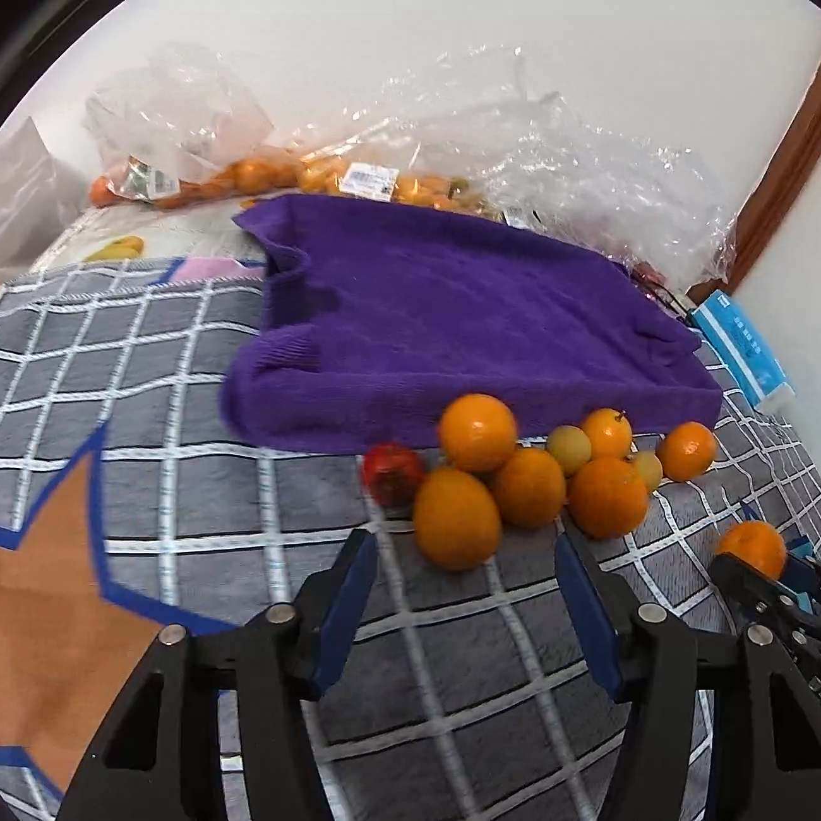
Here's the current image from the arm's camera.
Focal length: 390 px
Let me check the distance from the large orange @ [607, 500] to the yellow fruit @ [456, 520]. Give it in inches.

My estimate is 2.9 in.

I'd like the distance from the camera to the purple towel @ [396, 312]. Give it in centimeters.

The depth is 22.5 cm.

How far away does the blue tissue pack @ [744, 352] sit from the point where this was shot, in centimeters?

I'd estimate 37.0 cm.

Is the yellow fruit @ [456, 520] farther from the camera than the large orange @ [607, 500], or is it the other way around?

The large orange is further.

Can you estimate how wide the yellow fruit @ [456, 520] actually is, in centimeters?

About 3.1 cm across.

